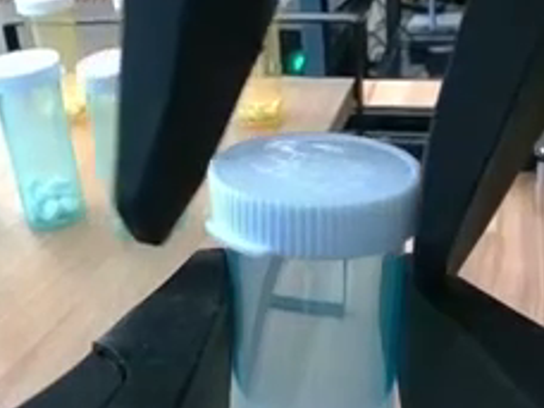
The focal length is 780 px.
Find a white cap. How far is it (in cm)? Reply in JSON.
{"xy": [313, 194], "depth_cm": 9.4}
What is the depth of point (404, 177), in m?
0.099
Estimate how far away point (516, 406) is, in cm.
6.7
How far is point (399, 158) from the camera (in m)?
0.105
